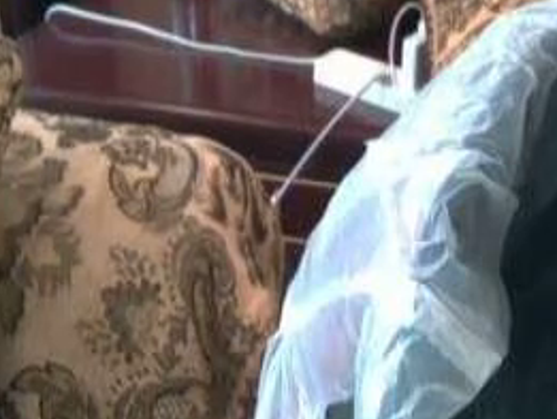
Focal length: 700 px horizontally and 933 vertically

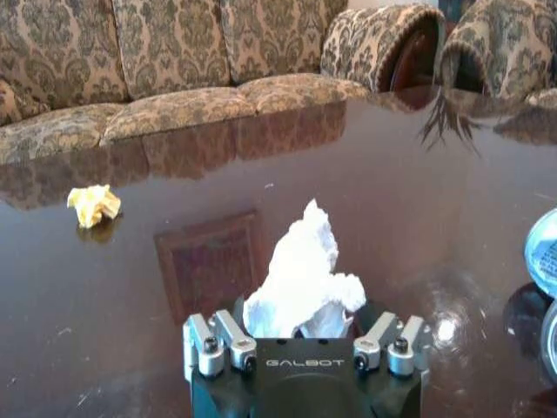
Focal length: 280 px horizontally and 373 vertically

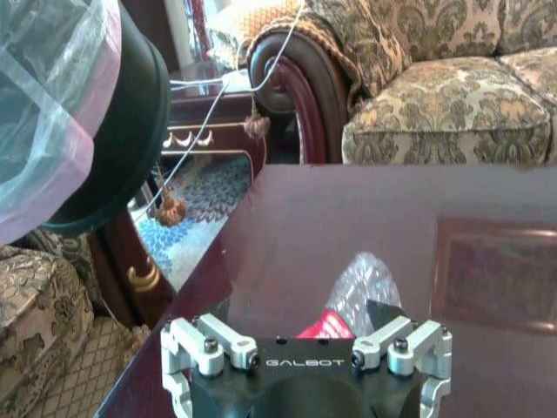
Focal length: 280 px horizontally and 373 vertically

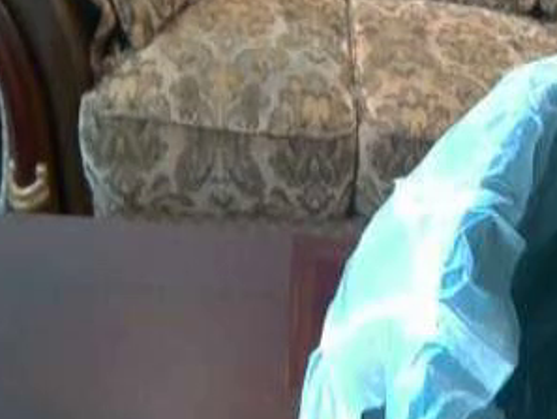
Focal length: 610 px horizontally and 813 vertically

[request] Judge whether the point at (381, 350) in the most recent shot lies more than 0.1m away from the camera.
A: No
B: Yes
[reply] B
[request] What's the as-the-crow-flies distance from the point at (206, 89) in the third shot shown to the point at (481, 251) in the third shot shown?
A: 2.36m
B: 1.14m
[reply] B
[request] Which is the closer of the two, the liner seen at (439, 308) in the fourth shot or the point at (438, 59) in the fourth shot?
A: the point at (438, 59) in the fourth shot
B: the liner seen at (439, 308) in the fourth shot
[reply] B
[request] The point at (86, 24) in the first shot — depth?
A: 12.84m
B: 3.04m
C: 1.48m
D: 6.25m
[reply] C
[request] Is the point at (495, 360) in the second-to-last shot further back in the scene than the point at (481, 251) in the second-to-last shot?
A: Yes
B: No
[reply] B
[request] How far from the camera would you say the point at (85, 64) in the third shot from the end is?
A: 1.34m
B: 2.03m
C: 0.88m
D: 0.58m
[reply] A
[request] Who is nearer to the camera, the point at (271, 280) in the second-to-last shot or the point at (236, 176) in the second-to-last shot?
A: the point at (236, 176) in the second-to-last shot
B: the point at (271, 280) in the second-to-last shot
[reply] B
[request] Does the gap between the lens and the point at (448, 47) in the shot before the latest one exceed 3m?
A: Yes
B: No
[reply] B
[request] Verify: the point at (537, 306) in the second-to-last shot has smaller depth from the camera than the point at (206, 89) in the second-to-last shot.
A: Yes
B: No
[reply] A
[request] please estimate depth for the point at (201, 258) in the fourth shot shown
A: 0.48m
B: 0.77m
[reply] B
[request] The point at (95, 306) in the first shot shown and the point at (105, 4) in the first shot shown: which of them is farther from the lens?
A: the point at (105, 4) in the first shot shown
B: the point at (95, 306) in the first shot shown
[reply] A
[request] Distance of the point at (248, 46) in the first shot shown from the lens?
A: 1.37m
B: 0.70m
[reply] A
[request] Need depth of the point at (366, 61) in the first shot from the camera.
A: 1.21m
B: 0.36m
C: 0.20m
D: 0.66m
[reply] A
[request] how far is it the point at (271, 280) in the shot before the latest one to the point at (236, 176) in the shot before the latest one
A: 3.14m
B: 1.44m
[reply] B
